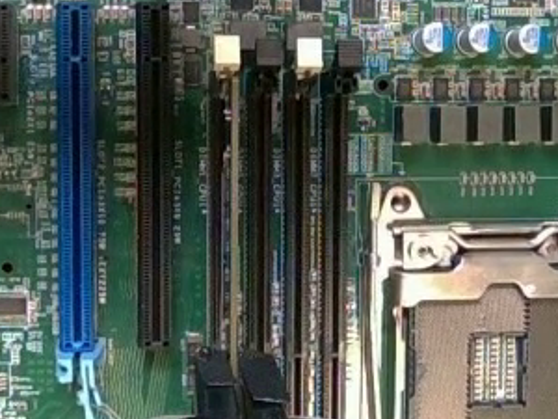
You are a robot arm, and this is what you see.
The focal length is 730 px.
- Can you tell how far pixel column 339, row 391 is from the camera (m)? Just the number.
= 0.210
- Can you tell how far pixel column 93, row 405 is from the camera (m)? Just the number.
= 0.191
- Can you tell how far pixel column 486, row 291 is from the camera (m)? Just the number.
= 0.214
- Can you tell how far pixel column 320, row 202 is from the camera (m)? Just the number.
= 0.204
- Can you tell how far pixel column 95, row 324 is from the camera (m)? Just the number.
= 0.197
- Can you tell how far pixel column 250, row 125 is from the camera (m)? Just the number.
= 0.198
